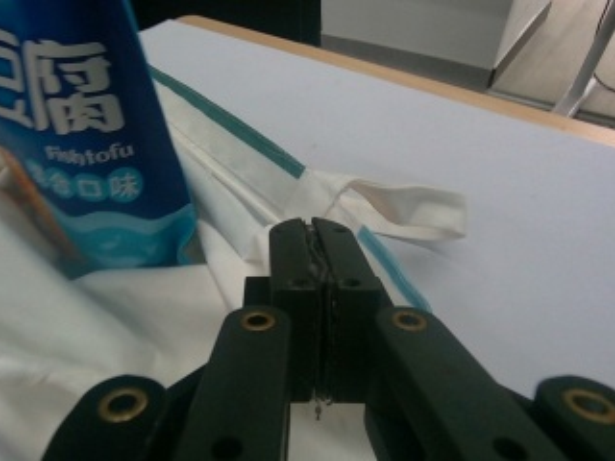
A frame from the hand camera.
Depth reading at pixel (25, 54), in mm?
Looks like 138 mm.
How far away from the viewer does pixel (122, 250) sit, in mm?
Somewhere near 203 mm.
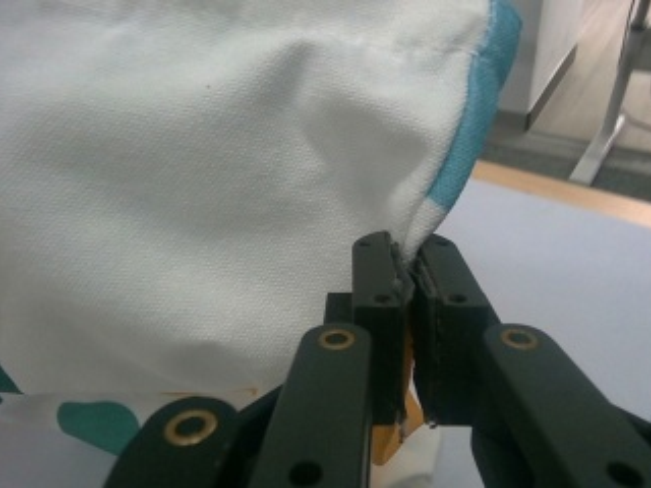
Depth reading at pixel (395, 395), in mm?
Looks like 80 mm.
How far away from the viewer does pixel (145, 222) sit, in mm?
Somewhere near 131 mm.
